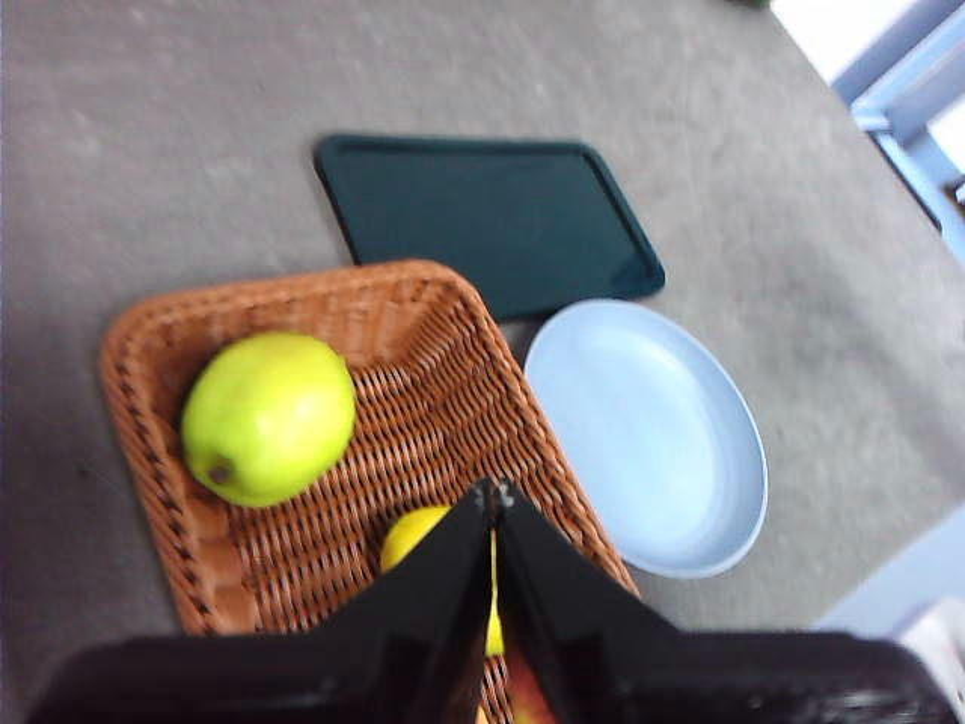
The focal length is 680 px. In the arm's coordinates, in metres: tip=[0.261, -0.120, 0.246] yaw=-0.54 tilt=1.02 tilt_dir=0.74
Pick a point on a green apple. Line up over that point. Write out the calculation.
Green apple: at (269, 411)
Where the gripper would land: (274, 693)
Offset right in the image ≈ -0.033 m
Offset up in the image ≈ 0.093 m
Image right, in the arm's axes = (cos(yaw), sin(yaw)) = (cos(-0.54), sin(-0.54)) = (0.858, -0.514)
Image up, in the arm's axes = (-sin(yaw), cos(yaw)) = (0.514, 0.858)
Move = offset right × image right + offset up × image up = -0.033 × (0.858, -0.514) + 0.093 × (0.514, 0.858) = (0.019, 0.097) m
Goal = tip + move = (0.261, -0.120) + (0.019, 0.097) = (0.280, -0.023) m
Length of the move = √(0.019² + 0.097²) = 0.099 m
Lined up to begin with (within 0.02 m)? 0.099 ≥ 0.02, so no
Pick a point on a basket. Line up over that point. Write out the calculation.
Basket: at (450, 415)
Where the gripper would land: (274, 693)
Offset right in the image ≈ 0.072 m
Offset up in the image ≈ 0.150 m
Image right, in the arm's axes = (cos(yaw), sin(yaw)) = (cos(-0.54), sin(-0.54)) = (0.858, -0.514)
Image up, in the arm's axes = (-sin(yaw), cos(yaw)) = (0.514, 0.858)
Move = offset right × image right + offset up × image up = 0.072 × (0.858, -0.514) + 0.150 × (0.514, 0.858) = (0.139, 0.092) m
Goal = tip + move = (0.261, -0.120) + (0.139, 0.092) = (0.400, -0.028) m
Length of the move = √(0.139² + 0.092²) = 0.167 m
Lined up to begin with (within 0.02 m)? 0.167 ≥ 0.02, so no
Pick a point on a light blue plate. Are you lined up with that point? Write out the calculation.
Light blue plate: at (655, 429)
Where the gripper would land: (274, 693)
Offset right in the image ≈ 0.243 m
Offset up in the image ≈ 0.189 m
Image right, in the arm's axes = (cos(yaw), sin(yaw)) = (cos(-0.54), sin(-0.54)) = (0.858, -0.514)
Image up, in the arm's axes = (-sin(yaw), cos(yaw)) = (0.514, 0.858)
Move = offset right × image right + offset up × image up = 0.243 × (0.858, -0.514) + 0.189 × (0.514, 0.858) = (0.306, 0.037) m
Goal = tip + move = (0.261, -0.120) + (0.306, 0.037) = (0.567, -0.083) m
Length of the move = √(0.306² + 0.037²) = 0.308 m
Lined up (within 0.02 m)? 0.308 ≥ 0.02, so no
